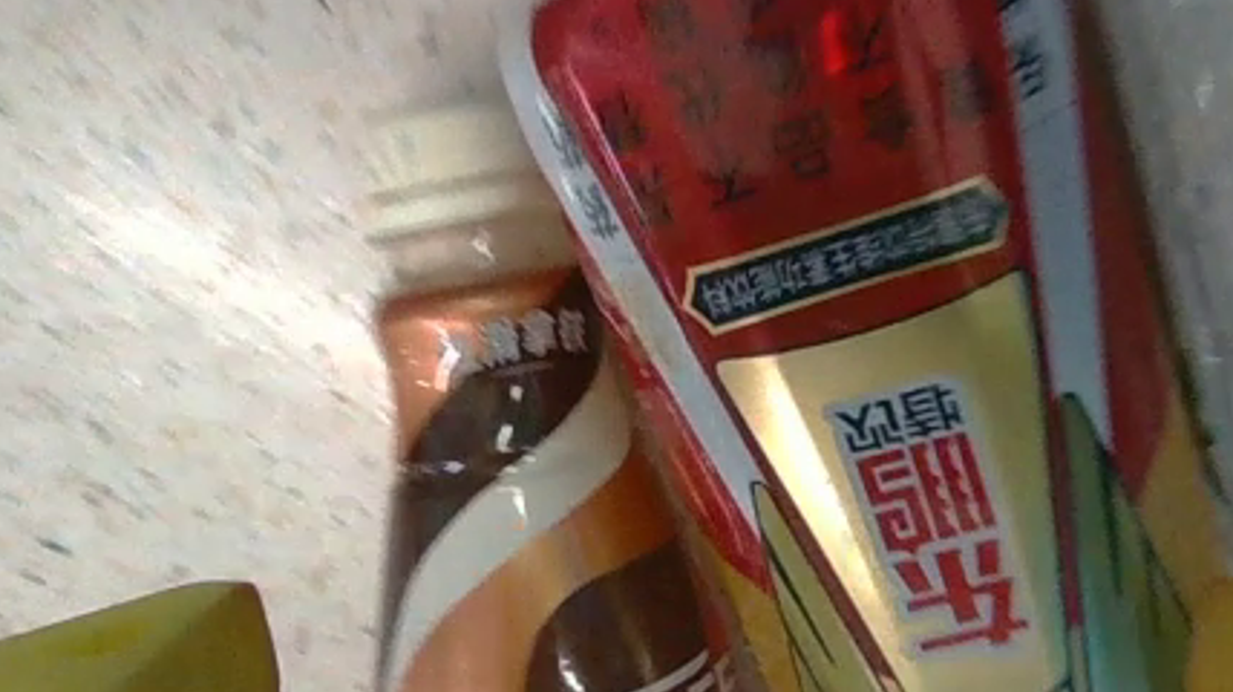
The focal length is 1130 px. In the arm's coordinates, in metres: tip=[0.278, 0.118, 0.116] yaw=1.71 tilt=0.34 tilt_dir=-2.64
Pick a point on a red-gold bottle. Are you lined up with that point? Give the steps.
Red-gold bottle: pixel (897, 410)
Spot straight below the gripper: (770, 471)
Error right in the picture ≈ 0.015 m
Error up in the picture ≈ 0.008 m
Picture right, in the arm's axes = (cos(yaw), sin(yaw)) = (cos(1.71), sin(1.71)) = (-0.139, 0.990)
Picture up, in the arm's axes = (-sin(yaw), cos(yaw)) = (-0.990, -0.139)
Move = error right * picture right + error up * picture up = 0.015 * (-0.139, 0.990) + 0.008 * (-0.990, -0.139) = (-0.010, 0.014) m
Target = tip + move = (0.278, 0.118) + (-0.010, 0.014) = (0.268, 0.132) m
Distance to move = sqrt((-0.010)^2 + 0.014^2) = 0.017 m
Lined up (within 0.02 m)? 0.017 < 0.02, so yes
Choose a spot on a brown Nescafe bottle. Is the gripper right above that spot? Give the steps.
Brown Nescafe bottle: pixel (543, 670)
Spot straight below the gripper: (770, 471)
Error right in the picture ≈ -0.032 m
Error up in the picture ≈ -0.035 m
Picture right, in the arm's axes = (cos(yaw), sin(yaw)) = (cos(1.71), sin(1.71)) = (-0.139, 0.990)
Picture up, in the arm's axes = (-sin(yaw), cos(yaw)) = (-0.990, -0.139)
Move = error right * picture right + error up * picture up = -0.032 * (-0.139, 0.990) + (-0.035) * (-0.990, -0.139) = (0.039, -0.027) m
Target = tip + move = (0.278, 0.118) + (0.039, -0.027) = (0.317, 0.091) m
Distance to move = sqrt(0.039^2 + (-0.027)^2) = 0.047 m
Lined up (within 0.02 m)? 0.047 >= 0.02, so no
